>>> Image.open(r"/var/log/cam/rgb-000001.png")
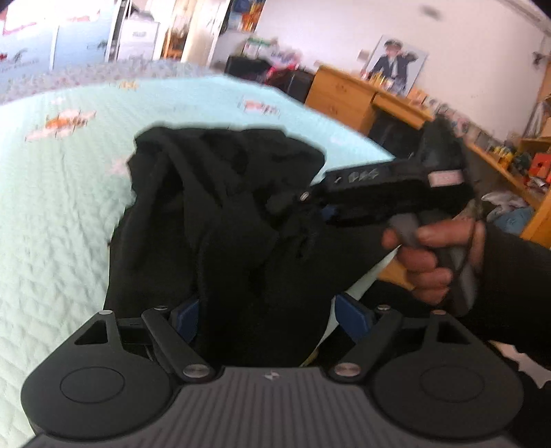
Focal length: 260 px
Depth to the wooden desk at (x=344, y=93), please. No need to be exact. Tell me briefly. About 130 centimetres.
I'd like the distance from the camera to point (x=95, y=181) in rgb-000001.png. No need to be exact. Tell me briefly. Somewhere near 25 centimetres.
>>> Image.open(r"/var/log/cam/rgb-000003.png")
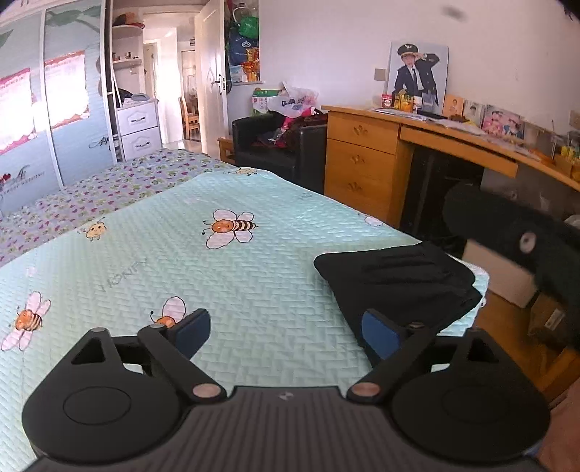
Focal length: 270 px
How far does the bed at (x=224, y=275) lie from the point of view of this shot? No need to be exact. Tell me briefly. 48 centimetres from the camera.
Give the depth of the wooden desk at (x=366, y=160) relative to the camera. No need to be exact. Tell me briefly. Approximately 119 centimetres.
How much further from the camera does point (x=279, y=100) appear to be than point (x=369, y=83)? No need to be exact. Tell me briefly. By about 43 centimetres.
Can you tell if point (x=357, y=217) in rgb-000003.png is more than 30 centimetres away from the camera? Yes.
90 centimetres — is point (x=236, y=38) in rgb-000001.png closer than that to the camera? No.
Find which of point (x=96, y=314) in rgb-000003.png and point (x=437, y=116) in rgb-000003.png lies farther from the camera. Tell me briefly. Farther: point (x=437, y=116) in rgb-000003.png
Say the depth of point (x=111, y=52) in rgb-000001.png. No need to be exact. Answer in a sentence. That's 149 centimetres.
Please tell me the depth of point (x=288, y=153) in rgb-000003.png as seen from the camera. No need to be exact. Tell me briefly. Approximately 152 centimetres.
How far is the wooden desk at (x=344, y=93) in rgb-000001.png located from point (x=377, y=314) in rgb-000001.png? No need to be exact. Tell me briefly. 153 centimetres
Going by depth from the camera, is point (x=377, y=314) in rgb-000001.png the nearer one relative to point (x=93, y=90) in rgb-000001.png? Yes.
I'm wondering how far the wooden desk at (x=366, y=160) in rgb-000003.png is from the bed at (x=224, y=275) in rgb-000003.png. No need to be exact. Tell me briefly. Straight line: 98 centimetres.
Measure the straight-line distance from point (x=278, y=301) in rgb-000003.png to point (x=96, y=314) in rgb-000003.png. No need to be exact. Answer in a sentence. It comes to 33 centimetres.
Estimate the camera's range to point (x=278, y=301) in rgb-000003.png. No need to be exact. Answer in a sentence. It's 42 centimetres away.
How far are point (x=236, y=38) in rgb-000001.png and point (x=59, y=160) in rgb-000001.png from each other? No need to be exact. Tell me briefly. ~269 centimetres
